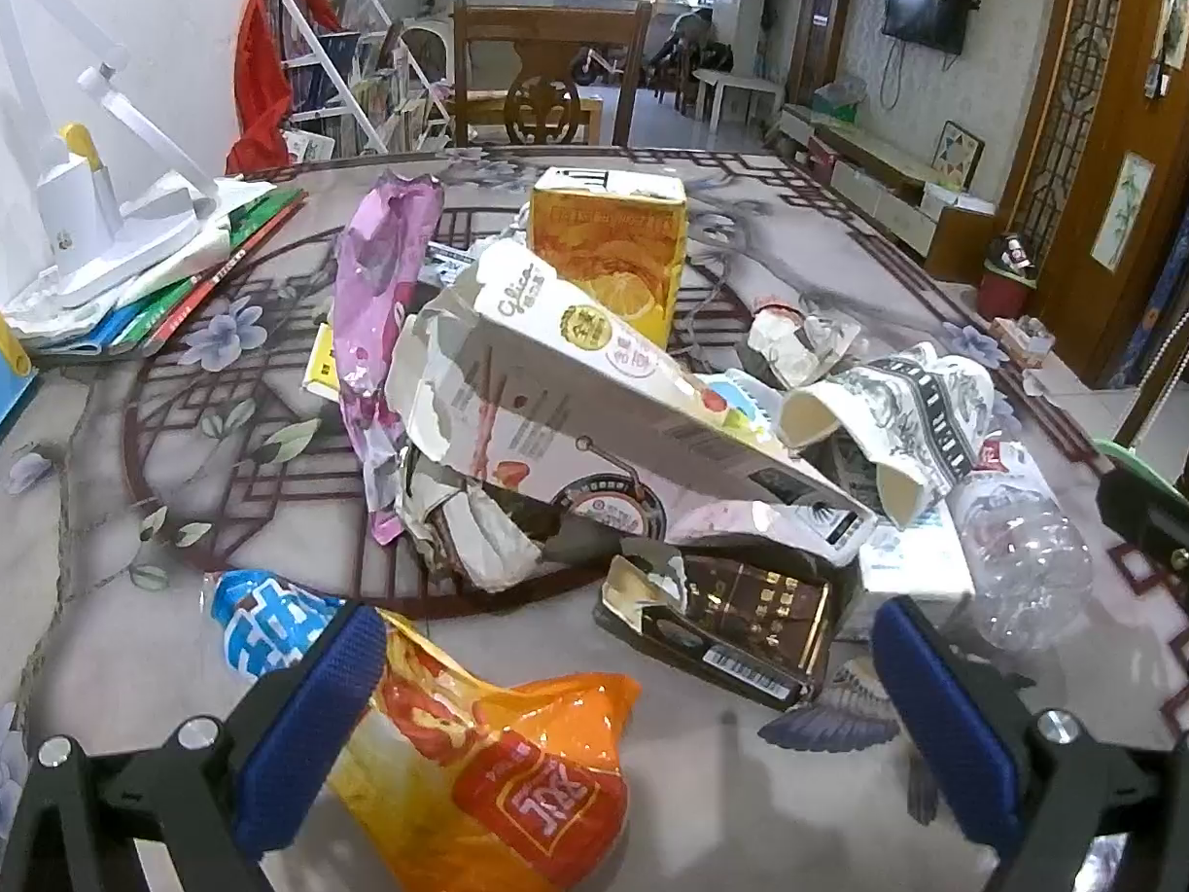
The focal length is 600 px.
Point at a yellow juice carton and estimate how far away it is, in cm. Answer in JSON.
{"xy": [611, 246], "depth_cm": 21.5}
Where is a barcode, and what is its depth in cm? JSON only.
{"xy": [749, 674], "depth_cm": 19.8}
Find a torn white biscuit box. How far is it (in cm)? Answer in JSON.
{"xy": [577, 397], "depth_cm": 17.5}
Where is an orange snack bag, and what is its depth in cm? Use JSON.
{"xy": [490, 798], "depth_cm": 13.5}
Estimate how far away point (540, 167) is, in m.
0.64
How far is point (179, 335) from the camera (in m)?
0.34
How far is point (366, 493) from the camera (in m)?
0.24
